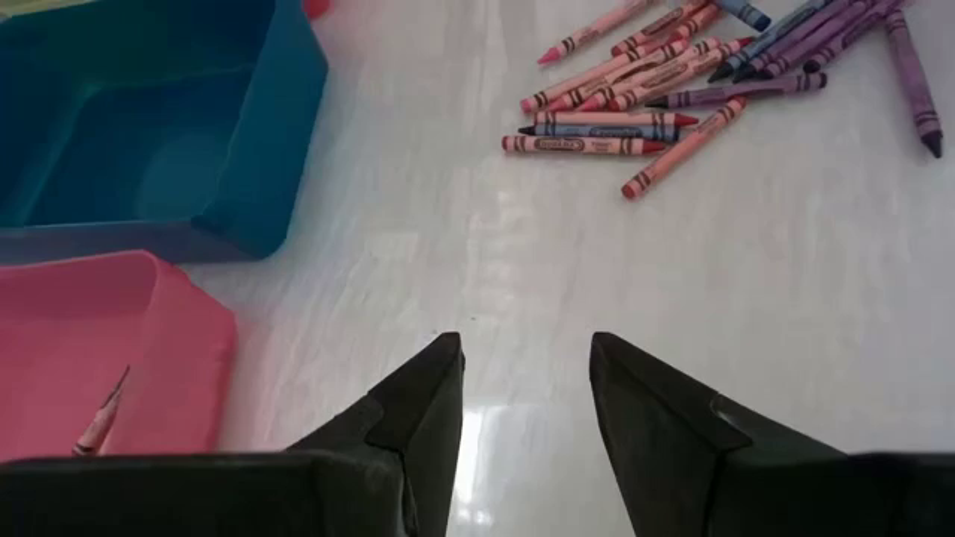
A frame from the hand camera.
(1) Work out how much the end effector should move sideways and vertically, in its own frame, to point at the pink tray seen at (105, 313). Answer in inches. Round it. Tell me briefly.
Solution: Move the gripper 10 inches left and 3 inches down.
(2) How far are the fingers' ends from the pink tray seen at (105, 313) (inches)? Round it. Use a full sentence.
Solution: The distance separating the pink tray seen at (105, 313) from the fingertips is 13 inches.
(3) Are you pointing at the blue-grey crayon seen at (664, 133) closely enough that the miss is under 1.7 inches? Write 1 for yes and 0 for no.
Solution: 0
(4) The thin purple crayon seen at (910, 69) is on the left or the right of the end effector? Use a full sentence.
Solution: The lateral correction needed for the thin purple crayon seen at (910, 69) is to the right.
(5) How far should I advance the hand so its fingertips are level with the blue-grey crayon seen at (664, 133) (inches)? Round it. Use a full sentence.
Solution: To be level with the blue-grey crayon seen at (664, 133), the gripper must still advance 7 inches.
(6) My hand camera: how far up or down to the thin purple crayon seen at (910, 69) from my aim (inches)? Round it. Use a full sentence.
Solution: In the eye-in-hand camera, the up/down gap between the gripper's aim and the thin purple crayon seen at (910, 69) is 3 inches up.
